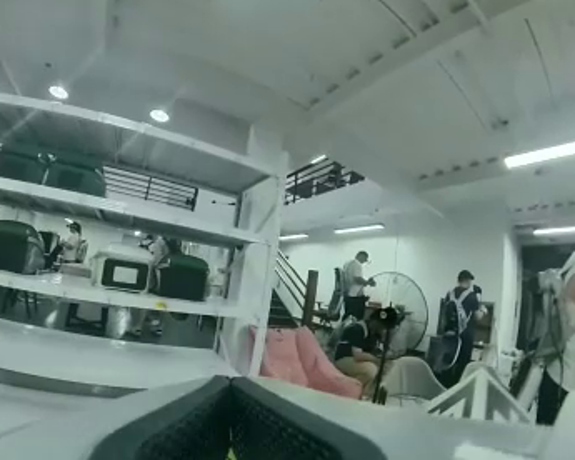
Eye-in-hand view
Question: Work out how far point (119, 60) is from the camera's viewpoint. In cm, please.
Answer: I'd say 155.7 cm.

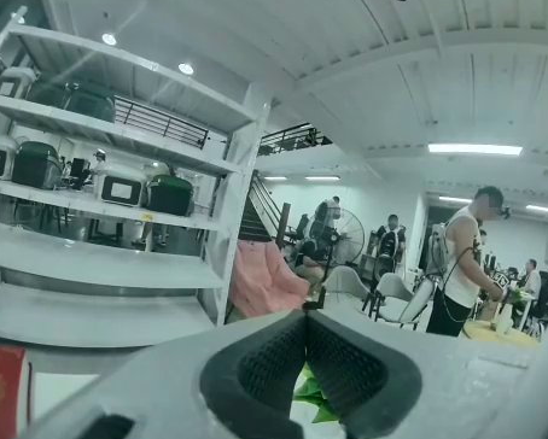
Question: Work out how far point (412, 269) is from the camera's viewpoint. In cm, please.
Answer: I'd say 375.2 cm.

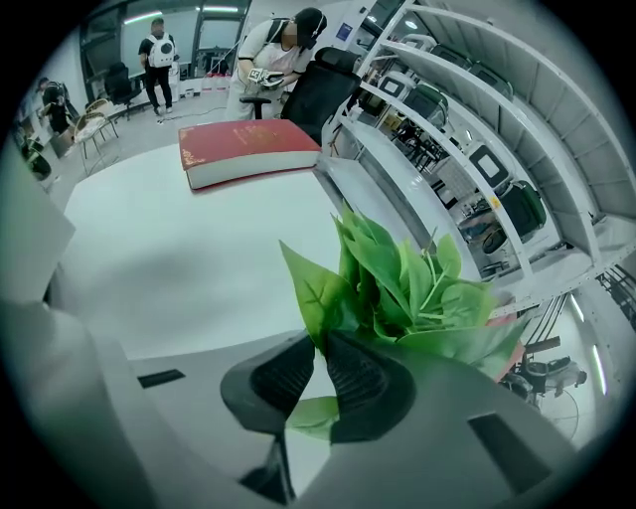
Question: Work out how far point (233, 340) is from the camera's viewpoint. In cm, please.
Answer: I'd say 15.0 cm.

